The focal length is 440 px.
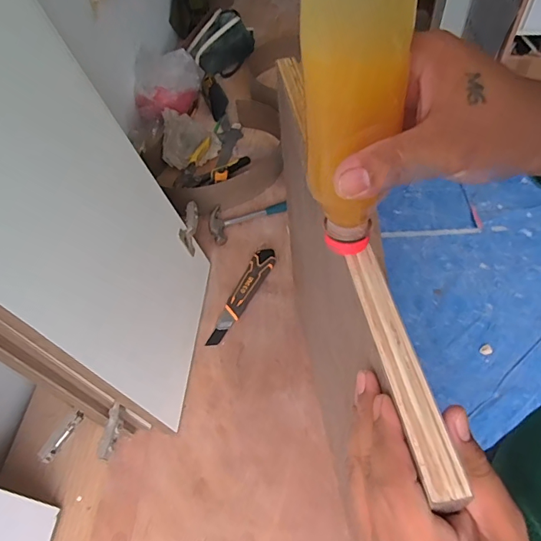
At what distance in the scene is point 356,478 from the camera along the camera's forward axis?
0.251 metres

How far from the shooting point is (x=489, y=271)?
1558 millimetres

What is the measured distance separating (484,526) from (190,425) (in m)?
0.538

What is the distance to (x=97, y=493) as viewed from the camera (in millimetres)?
635

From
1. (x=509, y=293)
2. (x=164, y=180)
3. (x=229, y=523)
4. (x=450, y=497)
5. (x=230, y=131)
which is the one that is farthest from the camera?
(x=509, y=293)

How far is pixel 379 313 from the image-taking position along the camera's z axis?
264 millimetres

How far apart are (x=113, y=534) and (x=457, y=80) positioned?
2.188 feet

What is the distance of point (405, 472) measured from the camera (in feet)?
0.686

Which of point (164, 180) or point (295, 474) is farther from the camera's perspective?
point (164, 180)

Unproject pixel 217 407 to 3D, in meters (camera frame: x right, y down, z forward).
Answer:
(-0.086, 0.221, 0.706)

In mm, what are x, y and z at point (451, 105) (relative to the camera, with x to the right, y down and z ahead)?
(90, -82, 216)

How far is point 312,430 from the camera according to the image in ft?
2.267

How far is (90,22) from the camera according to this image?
37.10 inches

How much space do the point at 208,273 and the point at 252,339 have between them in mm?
173

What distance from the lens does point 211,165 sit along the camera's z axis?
1.087 metres

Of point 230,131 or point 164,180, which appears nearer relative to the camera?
point 164,180

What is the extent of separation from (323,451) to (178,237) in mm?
431

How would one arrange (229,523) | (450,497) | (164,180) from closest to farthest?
(450,497) < (229,523) < (164,180)

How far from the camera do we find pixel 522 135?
220 mm

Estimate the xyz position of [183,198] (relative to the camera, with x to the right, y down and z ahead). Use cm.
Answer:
(-18.1, -14.9, 91.0)

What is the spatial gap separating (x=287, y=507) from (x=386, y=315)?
469 mm

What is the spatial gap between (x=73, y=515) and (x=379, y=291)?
1.953 feet

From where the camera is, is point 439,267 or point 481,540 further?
point 439,267
